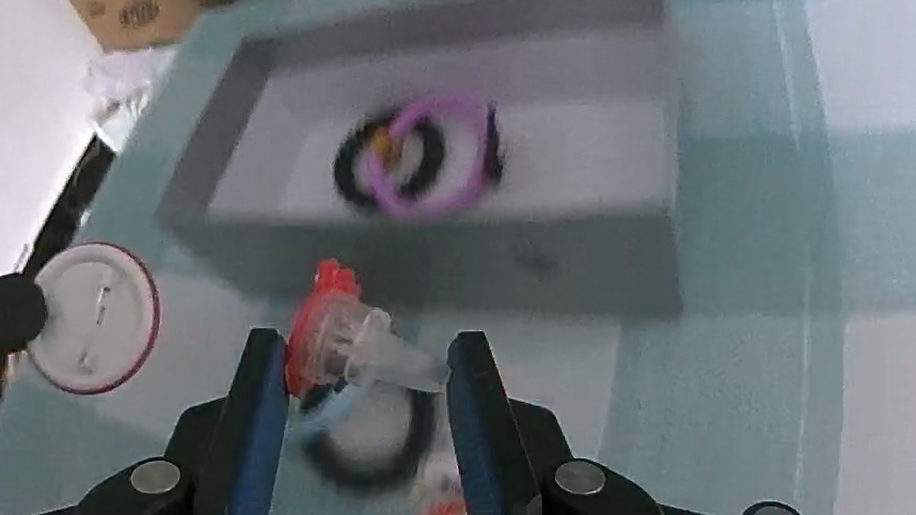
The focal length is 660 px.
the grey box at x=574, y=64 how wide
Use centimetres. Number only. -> 11
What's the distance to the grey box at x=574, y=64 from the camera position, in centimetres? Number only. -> 24
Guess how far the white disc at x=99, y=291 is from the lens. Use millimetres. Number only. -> 161
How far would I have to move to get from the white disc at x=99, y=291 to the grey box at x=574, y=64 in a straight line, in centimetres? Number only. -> 18
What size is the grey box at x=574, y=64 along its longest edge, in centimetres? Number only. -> 19
